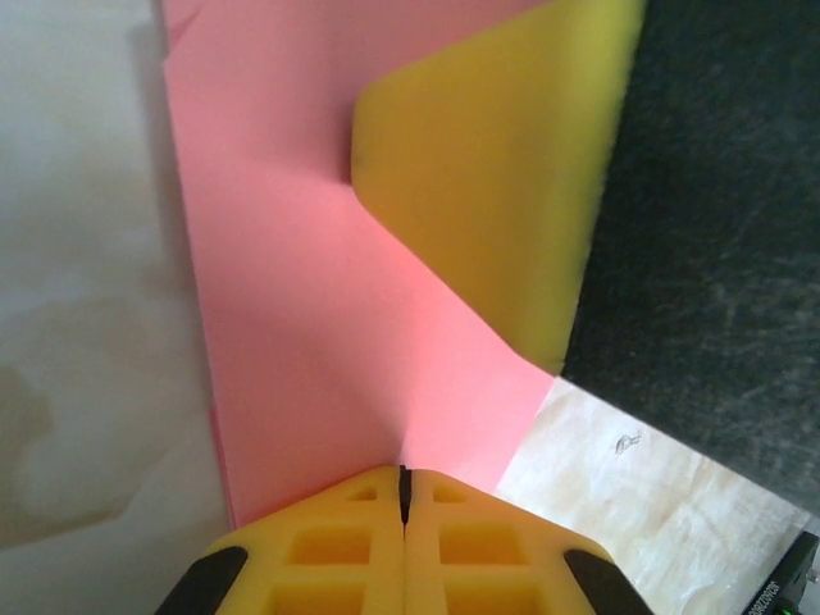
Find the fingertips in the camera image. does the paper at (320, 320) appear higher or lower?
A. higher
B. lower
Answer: A
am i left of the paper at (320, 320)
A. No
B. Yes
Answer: A
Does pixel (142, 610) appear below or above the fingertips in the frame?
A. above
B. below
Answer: B
